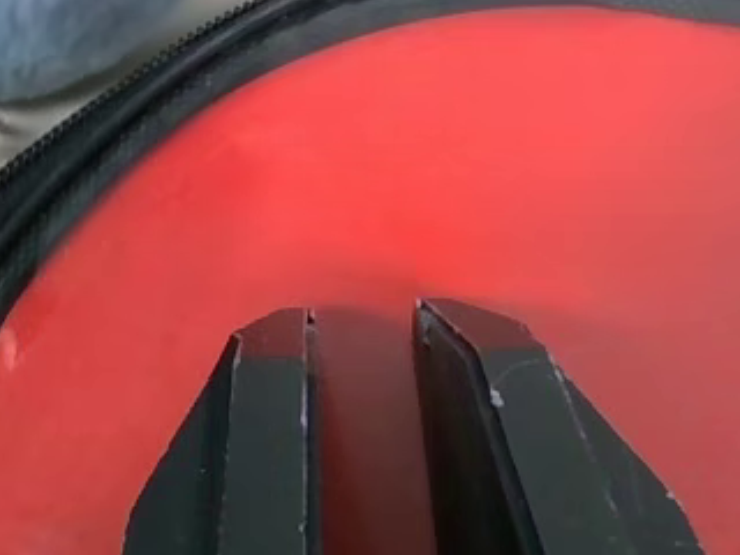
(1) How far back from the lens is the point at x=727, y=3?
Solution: About 5.0 inches.
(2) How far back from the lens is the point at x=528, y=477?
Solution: About 2.7 inches.
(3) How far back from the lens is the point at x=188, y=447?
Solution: About 2.9 inches.
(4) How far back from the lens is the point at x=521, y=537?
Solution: About 2.6 inches.
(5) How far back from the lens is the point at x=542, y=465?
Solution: About 2.8 inches.
